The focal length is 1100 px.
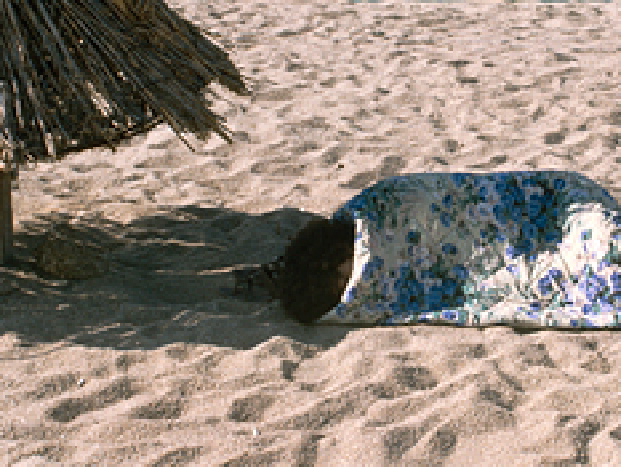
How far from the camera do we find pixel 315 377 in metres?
3.12

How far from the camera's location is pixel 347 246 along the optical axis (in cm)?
346

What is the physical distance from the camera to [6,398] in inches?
122

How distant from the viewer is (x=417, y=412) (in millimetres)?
2919

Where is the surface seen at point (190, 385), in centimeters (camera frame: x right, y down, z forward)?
(-31, 40, 310)

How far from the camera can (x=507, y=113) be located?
5.34 m

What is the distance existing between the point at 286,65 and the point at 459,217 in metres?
3.27

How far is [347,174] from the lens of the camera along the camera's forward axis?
4659 millimetres

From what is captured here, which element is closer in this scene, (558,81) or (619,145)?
(619,145)

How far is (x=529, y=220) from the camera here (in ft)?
11.4

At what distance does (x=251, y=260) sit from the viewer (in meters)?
3.90

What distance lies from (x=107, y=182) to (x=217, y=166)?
455 mm

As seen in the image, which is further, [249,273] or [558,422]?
[249,273]

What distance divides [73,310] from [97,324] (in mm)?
133

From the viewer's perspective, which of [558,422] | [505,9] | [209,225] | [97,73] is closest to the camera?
[558,422]

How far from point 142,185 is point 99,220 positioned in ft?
1.41

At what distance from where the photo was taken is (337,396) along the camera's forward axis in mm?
2998

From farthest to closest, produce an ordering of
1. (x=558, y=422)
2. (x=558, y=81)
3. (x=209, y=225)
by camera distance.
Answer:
(x=558, y=81) → (x=209, y=225) → (x=558, y=422)

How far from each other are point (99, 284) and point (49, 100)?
74 cm

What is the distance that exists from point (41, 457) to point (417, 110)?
10.2 ft

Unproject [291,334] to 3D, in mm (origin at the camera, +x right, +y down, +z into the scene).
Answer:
(-49, 298, 3365)

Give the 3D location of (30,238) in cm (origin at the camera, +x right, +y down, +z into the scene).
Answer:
(-97, 1, 408)

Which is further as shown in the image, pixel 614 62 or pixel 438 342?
pixel 614 62
